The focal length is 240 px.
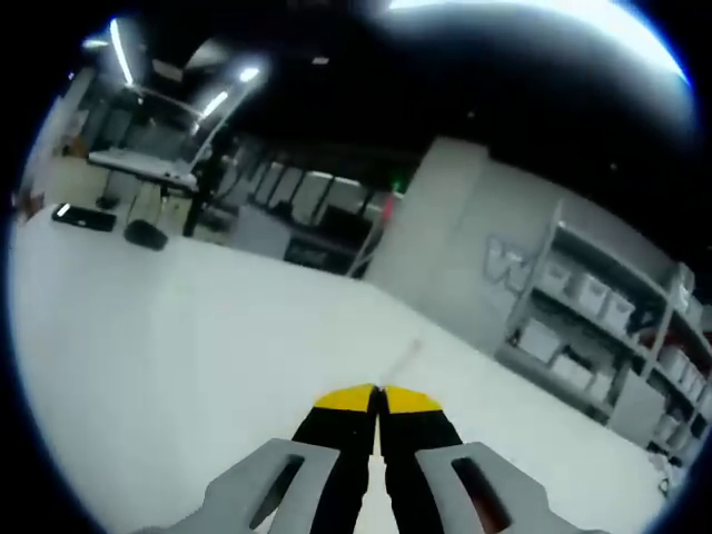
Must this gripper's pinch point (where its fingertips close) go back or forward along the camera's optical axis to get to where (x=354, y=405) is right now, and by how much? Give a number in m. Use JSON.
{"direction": "back", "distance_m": 0.043}

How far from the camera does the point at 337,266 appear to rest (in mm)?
2624

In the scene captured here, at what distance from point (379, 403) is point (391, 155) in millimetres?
3895

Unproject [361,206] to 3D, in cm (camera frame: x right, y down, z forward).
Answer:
(-15.6, -108.5, 356.3)

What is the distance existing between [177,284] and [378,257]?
8.721 feet

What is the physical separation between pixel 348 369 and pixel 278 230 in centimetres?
190.0

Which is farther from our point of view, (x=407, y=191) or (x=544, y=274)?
(x=407, y=191)

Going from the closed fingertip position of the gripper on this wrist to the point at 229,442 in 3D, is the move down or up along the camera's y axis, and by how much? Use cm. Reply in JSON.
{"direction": "down", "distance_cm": 6.6}

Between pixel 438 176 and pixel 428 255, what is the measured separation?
40.12 inches

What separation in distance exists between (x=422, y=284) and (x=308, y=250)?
50.45 inches

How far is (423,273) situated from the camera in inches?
102.70

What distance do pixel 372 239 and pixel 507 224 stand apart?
5.439 ft

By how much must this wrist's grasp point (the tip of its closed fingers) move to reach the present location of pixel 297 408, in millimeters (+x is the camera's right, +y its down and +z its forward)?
(-82, 72, 64)

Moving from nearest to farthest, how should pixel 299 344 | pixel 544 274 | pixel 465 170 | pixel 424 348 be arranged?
1. pixel 299 344
2. pixel 424 348
3. pixel 544 274
4. pixel 465 170

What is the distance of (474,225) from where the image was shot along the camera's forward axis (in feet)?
8.288

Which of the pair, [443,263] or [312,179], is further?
[312,179]

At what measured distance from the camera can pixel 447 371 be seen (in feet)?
1.534

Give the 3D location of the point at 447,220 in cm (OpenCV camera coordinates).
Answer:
(87.6, -63.0, 254.4)

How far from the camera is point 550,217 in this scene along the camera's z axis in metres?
2.101

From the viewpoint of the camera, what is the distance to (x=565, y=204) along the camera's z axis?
200.3 centimetres

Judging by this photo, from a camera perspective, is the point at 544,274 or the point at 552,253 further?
the point at 552,253

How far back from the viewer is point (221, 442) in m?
0.112

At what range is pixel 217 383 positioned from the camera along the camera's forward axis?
0.533 ft

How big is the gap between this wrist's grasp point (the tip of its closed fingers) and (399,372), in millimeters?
266

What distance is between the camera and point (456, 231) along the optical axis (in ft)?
8.561

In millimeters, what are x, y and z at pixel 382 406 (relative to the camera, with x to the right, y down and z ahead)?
(5, 60, 96)

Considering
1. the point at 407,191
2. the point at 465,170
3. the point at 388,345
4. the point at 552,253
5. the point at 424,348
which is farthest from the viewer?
the point at 407,191
